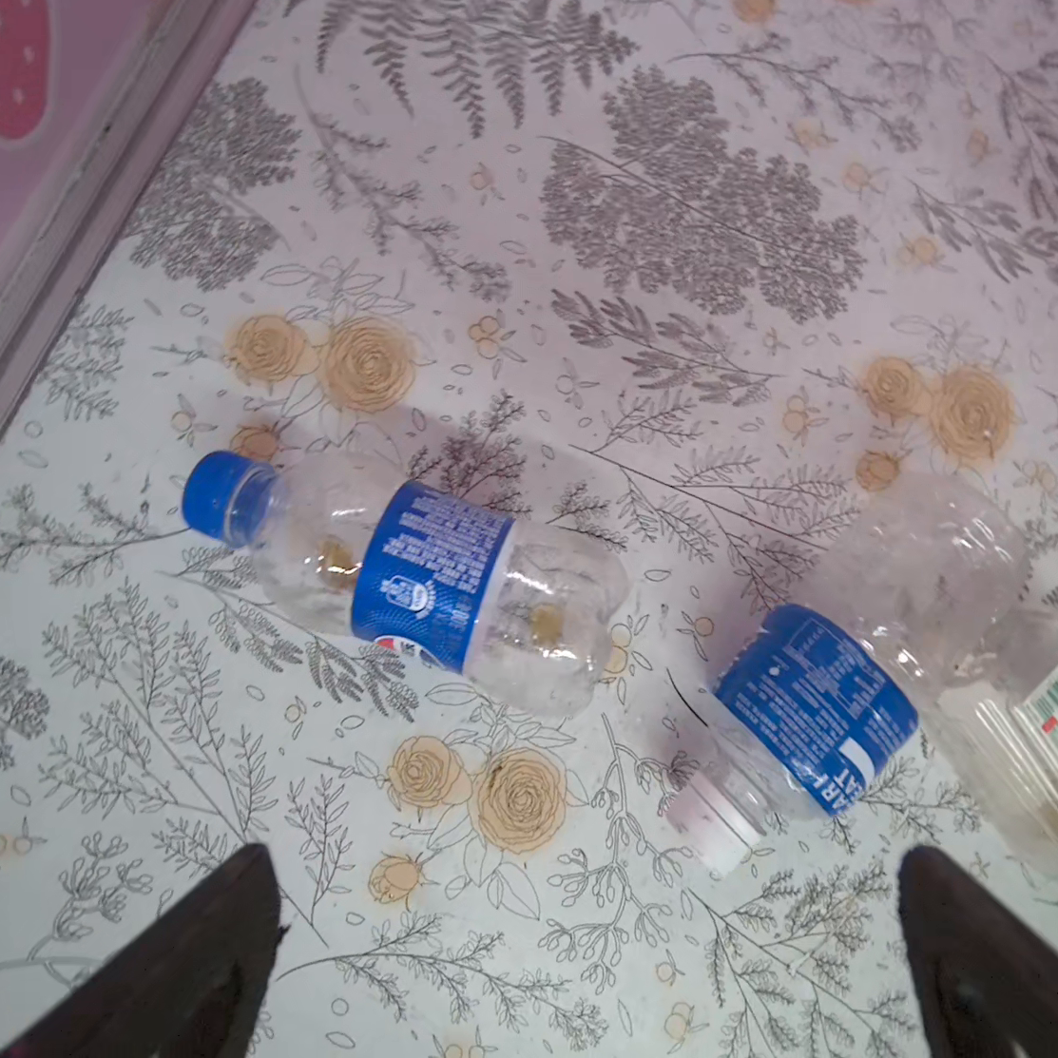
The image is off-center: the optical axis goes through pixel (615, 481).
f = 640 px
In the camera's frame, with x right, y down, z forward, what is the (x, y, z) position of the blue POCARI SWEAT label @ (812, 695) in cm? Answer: [7.5, 5.7, 21.9]
